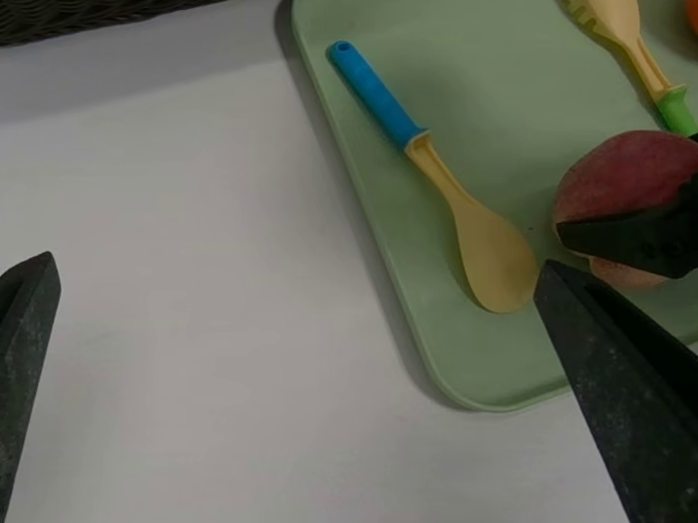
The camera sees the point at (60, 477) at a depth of 27 cm.
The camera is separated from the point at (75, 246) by 31 cm.
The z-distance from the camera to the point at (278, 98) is 37 cm.
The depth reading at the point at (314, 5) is 39 cm.
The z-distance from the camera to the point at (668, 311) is 37 cm.
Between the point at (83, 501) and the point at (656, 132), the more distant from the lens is the point at (656, 132).
